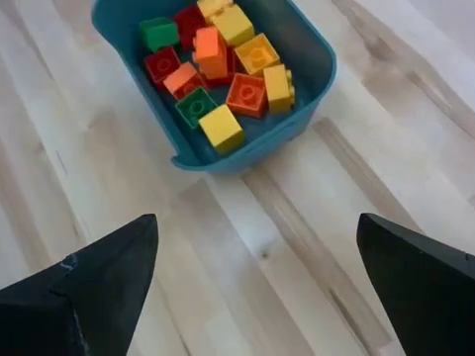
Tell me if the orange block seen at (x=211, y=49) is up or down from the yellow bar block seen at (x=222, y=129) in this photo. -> Up.
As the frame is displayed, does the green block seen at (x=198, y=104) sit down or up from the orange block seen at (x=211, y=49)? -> Down.
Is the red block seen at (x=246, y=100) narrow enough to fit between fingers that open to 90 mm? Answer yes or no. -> Yes.
